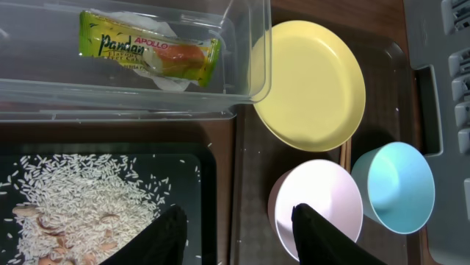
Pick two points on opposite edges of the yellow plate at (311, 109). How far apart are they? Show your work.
Actual size ≈ 18.0 cm
Edges: (299, 149), (327, 29)
Size in the image = √((327 - 299)² + (149 - 29)²) = 123 px
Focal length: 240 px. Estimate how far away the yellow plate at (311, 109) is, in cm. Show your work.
Depth = focal length × actual size / size in the image = 240 × 18.0 / 123 = 35.1 cm
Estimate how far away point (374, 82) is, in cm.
38.7
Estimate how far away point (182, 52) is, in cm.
24.9
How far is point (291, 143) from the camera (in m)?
0.314
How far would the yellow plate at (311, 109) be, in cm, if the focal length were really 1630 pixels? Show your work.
Depth = focal length × actual size / size in the image = 1630 × 18.0 / 123 = 238.5 cm
